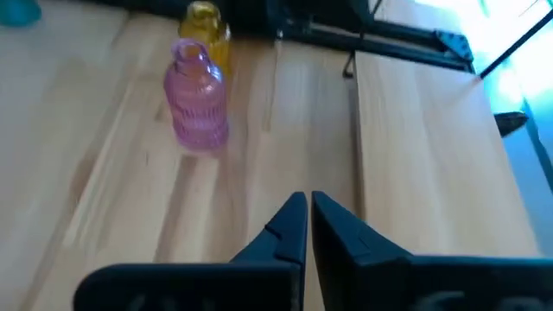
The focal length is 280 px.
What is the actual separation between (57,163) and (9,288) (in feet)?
0.396

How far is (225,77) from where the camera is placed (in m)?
0.389

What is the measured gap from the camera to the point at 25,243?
0.860 ft

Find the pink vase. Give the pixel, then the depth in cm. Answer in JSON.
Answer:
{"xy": [200, 99], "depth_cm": 26.8}

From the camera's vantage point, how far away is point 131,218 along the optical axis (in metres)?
0.288

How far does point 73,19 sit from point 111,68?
0.108m

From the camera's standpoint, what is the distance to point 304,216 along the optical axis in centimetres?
8.2

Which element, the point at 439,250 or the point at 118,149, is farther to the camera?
the point at 118,149

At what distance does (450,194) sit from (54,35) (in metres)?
0.541

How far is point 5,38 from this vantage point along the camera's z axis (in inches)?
14.08

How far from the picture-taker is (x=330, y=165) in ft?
1.170

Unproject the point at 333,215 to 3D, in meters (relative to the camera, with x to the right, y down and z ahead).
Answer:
(0.015, 0.017, 0.081)

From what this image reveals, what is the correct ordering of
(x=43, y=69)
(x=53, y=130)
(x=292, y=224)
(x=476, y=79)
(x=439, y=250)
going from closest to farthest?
(x=292, y=224) < (x=439, y=250) < (x=53, y=130) < (x=43, y=69) < (x=476, y=79)

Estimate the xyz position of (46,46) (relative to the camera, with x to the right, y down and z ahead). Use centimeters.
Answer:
(-30.9, -14.3, 36.3)

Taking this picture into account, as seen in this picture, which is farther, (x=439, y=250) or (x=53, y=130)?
(x=53, y=130)

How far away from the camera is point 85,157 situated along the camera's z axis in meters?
0.308

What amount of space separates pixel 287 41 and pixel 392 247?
16.96 inches

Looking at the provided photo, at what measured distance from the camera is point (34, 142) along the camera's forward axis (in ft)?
1.003
